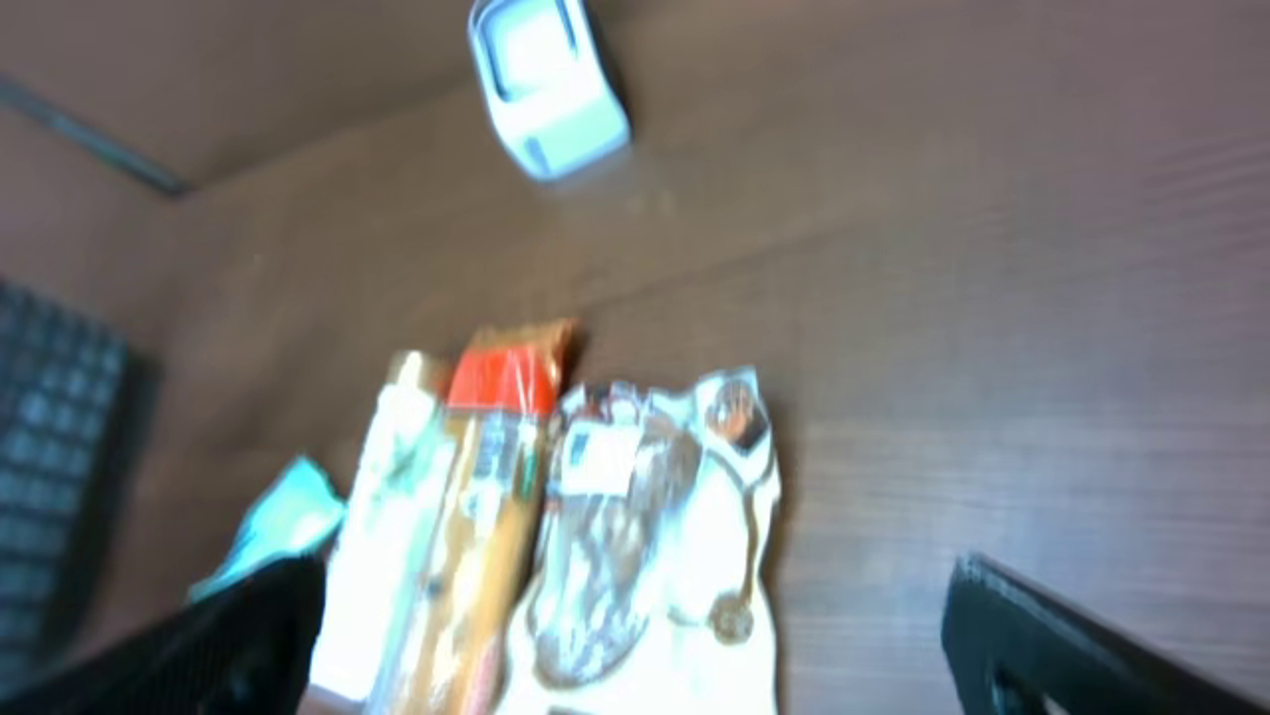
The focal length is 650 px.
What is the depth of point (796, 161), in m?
0.378
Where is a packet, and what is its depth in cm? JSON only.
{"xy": [641, 634], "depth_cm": 30.4}
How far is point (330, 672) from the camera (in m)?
0.409
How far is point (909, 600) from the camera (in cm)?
27.2
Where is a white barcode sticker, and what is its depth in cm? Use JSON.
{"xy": [602, 445], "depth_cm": 33.6}
